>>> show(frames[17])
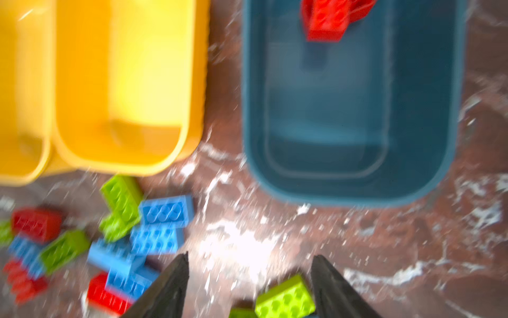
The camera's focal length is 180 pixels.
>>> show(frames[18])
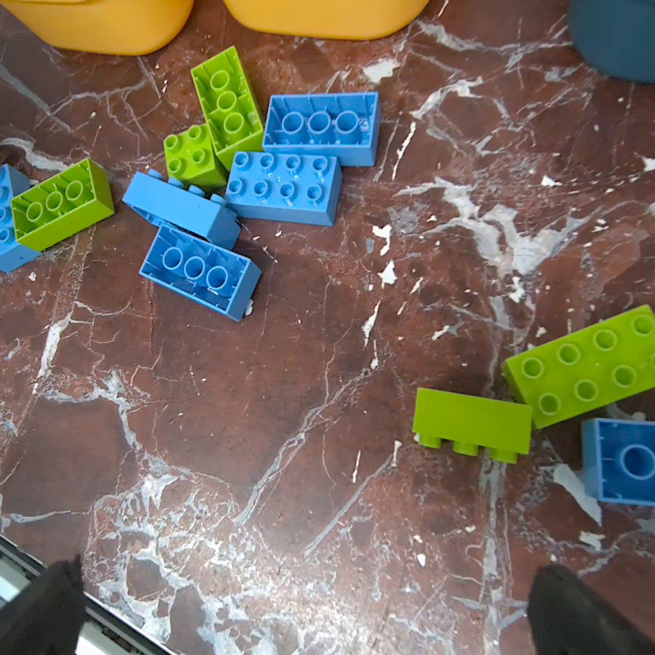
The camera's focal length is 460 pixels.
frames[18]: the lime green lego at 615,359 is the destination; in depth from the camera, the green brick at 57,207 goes closer
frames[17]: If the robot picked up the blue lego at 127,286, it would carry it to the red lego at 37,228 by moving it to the left in the frame.
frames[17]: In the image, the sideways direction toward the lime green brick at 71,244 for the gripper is left.
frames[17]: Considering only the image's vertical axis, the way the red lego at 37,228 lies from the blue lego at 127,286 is up.
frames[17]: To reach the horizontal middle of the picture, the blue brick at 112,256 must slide right.
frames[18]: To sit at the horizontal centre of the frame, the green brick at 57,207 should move right.
